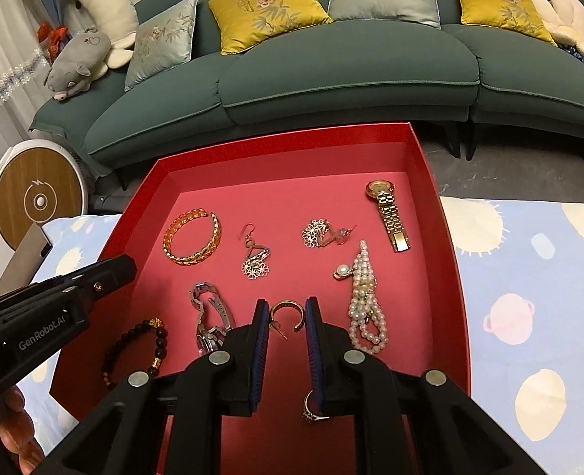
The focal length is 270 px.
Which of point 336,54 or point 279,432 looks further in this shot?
point 336,54

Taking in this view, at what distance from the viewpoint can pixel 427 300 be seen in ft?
0.479

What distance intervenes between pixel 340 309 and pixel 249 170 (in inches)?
5.93

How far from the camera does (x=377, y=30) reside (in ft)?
1.891

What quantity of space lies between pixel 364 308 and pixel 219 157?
180 millimetres

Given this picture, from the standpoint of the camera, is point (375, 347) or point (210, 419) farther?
point (375, 347)

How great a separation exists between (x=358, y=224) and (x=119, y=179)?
131.4cm

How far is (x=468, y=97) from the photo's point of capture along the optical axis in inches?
20.09

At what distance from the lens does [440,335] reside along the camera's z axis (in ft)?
0.390

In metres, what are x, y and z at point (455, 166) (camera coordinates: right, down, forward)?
(0.522, -0.223, 0.717)

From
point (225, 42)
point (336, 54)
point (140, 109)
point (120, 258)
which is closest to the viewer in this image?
point (120, 258)

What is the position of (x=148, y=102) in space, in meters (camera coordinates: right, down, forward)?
(-0.479, -0.454, 0.725)

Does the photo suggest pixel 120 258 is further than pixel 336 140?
No

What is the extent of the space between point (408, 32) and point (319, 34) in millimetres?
267

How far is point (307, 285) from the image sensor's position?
0.175 m

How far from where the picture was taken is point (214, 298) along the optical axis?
0.176 metres

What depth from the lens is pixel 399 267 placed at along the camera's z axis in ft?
0.542

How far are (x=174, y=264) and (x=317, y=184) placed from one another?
14.2 centimetres

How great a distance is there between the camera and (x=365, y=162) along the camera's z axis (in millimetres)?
214

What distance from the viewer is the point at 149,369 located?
15.4 cm

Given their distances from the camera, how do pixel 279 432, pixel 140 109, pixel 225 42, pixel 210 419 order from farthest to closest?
pixel 225 42 > pixel 140 109 > pixel 279 432 > pixel 210 419

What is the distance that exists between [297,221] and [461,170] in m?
0.746

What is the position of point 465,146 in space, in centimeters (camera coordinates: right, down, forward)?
(58.0, -30.1, 72.3)
